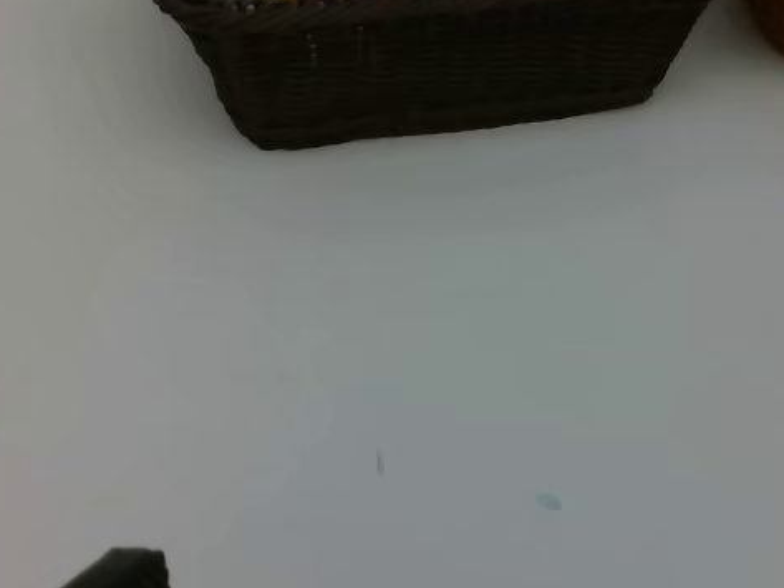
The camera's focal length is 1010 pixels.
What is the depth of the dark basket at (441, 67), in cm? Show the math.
Real size ≈ 19.8 cm
Edge pixels: (191, 38), (685, 38)
Size in pixels = 685 - 191 = 494 px
Distance from the camera = focal length · real size / size in pixels = 1010 · 19.8 / 494 = 40.5 cm
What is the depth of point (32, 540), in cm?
30.9
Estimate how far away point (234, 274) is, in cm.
38.5
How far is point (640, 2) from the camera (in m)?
0.392
